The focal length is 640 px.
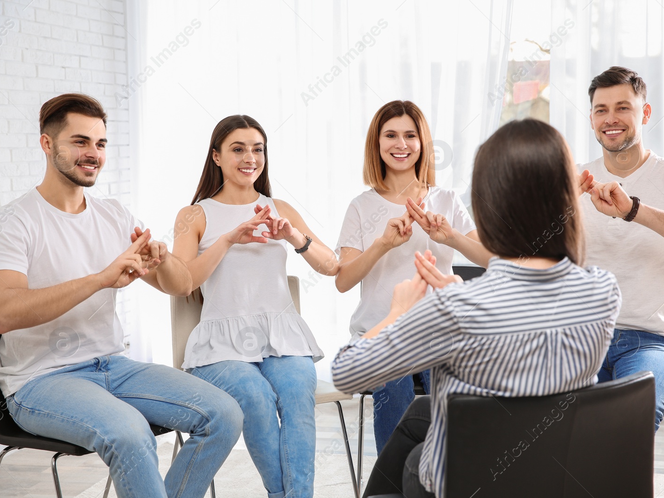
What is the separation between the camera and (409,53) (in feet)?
11.2

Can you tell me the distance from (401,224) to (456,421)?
108 centimetres

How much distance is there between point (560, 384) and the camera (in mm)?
1118

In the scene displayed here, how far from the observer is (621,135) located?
2.20 m

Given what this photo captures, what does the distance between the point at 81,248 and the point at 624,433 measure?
5.25ft

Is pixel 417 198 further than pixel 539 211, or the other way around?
pixel 417 198

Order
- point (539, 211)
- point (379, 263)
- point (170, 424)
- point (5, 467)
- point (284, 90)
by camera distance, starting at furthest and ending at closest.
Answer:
point (284, 90)
point (5, 467)
point (379, 263)
point (170, 424)
point (539, 211)

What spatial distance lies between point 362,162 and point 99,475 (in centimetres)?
203

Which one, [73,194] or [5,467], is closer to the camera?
[73,194]

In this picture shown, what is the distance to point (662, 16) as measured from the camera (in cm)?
306

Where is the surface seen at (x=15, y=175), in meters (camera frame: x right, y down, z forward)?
(-1.46, -0.34, 2.99)

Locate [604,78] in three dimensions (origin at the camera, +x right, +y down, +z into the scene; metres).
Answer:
(0.97, -0.61, 2.27)

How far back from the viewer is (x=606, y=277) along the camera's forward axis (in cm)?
119

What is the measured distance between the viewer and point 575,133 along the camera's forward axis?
3.24 metres

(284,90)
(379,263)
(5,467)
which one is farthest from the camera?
(284,90)

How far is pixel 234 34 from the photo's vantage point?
12.2 ft

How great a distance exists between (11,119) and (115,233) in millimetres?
1231

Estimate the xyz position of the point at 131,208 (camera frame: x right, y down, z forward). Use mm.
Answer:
(-1208, -245, 3895)

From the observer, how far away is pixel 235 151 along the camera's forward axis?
2327 millimetres

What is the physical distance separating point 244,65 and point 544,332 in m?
2.99

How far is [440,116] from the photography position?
339cm

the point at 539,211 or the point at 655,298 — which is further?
the point at 655,298

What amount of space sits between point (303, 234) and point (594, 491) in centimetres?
141
